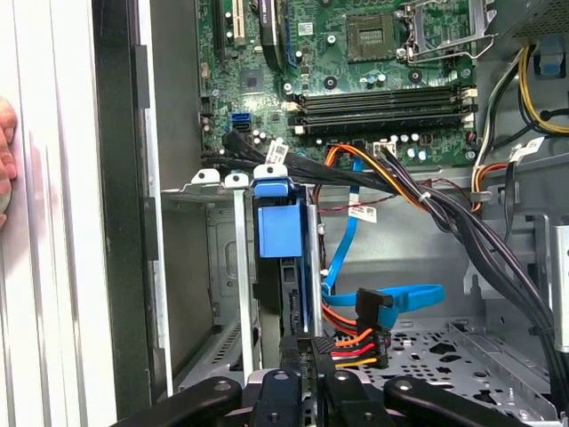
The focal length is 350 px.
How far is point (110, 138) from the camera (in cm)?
17.1
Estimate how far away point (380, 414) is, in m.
0.086
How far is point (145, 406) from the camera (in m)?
0.171
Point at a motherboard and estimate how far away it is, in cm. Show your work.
Location: (305, 75)
Edge pixels: (200, 83), (473, 83)
Size in pixels = 473 − 200 = 273 px
True size ≈ 24.4 cm
Depth = focal length × true size ÷ size in pixels = 350 × 24.4 ÷ 273 = 31.3 cm
